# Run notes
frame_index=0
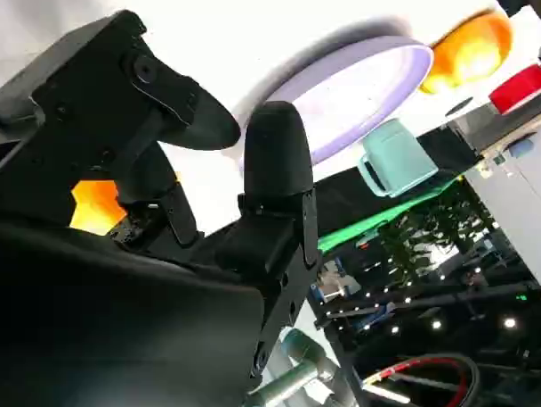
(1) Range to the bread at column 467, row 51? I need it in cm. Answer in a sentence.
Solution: Along the camera's viewing axis, the bread at column 467, row 51 is 31.9 cm out.
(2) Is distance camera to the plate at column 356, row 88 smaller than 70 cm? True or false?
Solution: true
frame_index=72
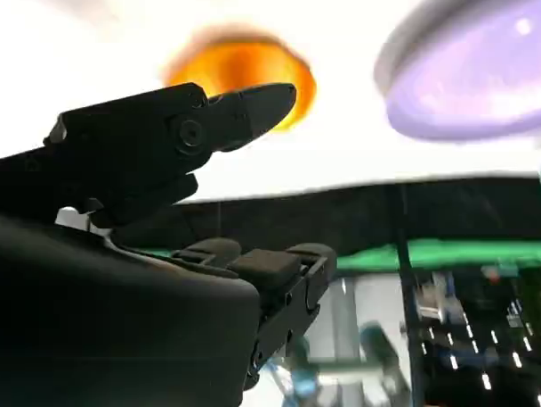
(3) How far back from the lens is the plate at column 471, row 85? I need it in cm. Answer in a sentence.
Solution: The range from the camera to the plate at column 471, row 85 is 26.4 cm.
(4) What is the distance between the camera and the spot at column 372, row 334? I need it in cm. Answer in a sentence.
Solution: The image puts the spot at column 372, row 334 at a depth of 125.0 cm.
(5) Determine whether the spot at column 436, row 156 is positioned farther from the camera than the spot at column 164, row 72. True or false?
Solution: true
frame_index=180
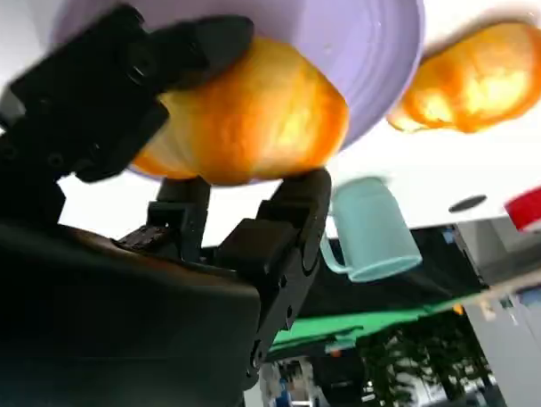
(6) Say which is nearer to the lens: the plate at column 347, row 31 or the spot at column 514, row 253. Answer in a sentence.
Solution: Weighing the plate at column 347, row 31 against the spot at column 514, row 253 for camera distance, the nearer is the plate at column 347, row 31.
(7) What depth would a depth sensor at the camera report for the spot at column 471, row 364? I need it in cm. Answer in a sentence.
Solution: In this image, the depth of the spot at column 471, row 364 is roughly 363.2 cm.
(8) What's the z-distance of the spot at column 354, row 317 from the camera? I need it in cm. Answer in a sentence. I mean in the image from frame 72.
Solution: Measured from the camera, the spot at column 354, row 317 is 125.6 cm away.
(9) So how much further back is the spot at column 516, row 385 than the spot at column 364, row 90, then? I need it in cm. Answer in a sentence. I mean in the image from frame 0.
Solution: The distance from the camera to the spot at column 516, row 385 exceeds that to the spot at column 364, row 90 by 294.5 cm.
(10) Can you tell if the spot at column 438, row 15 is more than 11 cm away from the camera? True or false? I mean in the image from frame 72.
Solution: true
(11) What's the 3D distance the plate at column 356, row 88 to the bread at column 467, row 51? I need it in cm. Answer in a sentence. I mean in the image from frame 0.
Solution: Measured in 3D, the distance from the plate at column 356, row 88 to the bread at column 467, row 51 is 10.6 cm.
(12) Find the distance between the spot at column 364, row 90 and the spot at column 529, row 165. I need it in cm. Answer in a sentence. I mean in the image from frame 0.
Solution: The 3D distance between the spot at column 364, row 90 and the spot at column 529, row 165 comes to 226.6 cm.
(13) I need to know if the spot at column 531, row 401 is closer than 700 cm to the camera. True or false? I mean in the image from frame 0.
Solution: true
